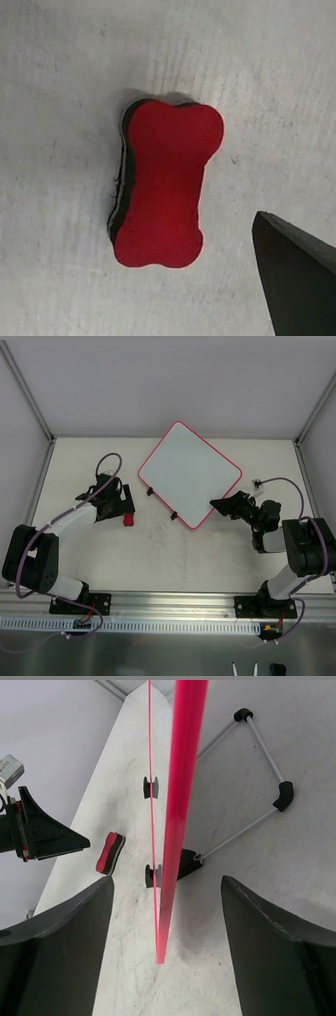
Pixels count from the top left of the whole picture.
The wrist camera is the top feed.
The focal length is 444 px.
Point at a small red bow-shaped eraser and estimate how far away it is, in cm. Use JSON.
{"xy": [163, 184], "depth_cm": 17.5}
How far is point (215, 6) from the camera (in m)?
0.18
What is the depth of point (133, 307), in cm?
21.2
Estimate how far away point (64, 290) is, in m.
0.20
